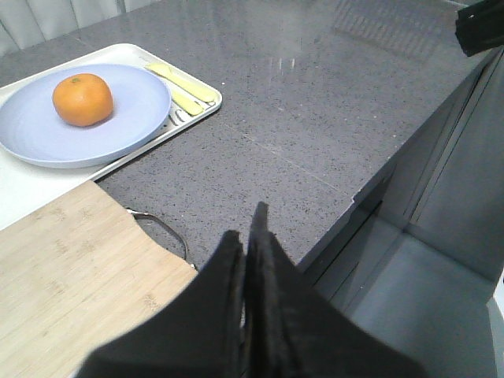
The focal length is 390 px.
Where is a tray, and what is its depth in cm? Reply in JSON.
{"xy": [28, 185], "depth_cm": 45.7}
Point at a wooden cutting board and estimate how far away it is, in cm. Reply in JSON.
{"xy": [84, 276], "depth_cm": 36.1}
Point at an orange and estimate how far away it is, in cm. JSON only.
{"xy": [83, 101], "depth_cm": 49.2}
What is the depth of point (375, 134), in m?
0.55
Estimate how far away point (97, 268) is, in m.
0.37
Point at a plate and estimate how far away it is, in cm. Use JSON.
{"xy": [35, 135], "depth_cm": 52.1}
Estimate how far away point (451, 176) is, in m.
1.17
